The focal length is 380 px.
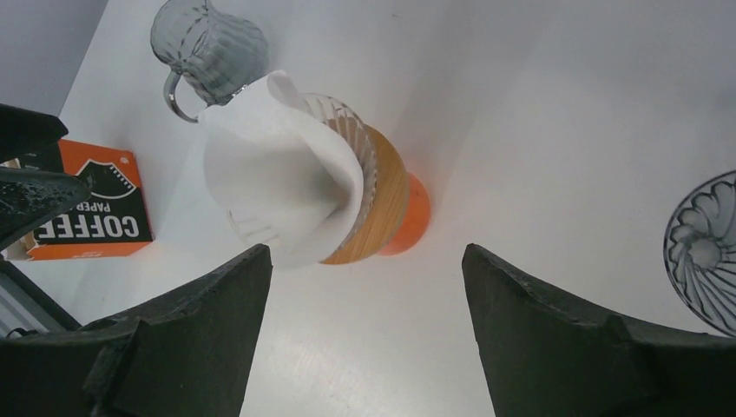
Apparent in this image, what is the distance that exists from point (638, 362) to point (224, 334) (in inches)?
3.59

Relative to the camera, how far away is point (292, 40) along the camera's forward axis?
44.9cm

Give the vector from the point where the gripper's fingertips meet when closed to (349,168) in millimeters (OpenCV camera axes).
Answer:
(-10, -37, 43)

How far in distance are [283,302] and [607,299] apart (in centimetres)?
31.6

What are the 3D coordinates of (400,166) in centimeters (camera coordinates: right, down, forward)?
(1.9, -2.8, 24.6)

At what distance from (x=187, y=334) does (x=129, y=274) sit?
501 millimetres

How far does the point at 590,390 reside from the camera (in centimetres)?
6.4

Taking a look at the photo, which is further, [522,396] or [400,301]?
[400,301]

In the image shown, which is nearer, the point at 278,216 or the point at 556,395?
the point at 556,395

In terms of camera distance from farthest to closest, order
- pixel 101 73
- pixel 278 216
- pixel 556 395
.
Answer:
pixel 101 73 > pixel 278 216 > pixel 556 395

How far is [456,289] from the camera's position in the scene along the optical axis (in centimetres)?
35.8

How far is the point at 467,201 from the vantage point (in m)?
0.364

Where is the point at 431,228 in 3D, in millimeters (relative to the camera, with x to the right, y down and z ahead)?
(60, 19, 372)

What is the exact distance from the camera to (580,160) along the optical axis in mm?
336

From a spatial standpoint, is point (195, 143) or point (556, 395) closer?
point (556, 395)

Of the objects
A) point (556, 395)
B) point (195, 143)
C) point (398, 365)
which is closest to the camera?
point (556, 395)

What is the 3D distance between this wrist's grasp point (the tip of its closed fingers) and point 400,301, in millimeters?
239

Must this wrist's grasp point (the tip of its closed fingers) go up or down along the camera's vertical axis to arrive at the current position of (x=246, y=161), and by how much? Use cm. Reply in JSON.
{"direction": "up", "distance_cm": 4.4}

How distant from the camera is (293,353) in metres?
0.404

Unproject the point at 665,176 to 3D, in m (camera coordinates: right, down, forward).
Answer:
(0.249, -0.027, 0.313)

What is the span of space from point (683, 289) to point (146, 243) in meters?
0.547

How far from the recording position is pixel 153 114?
508 mm

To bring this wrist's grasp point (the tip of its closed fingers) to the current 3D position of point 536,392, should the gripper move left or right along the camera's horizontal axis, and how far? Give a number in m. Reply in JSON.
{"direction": "right", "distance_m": 0.039}

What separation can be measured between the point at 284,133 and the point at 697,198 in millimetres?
267

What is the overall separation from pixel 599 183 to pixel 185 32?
42.6 centimetres

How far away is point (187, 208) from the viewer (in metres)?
0.471

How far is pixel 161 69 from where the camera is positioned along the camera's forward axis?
51.2 cm
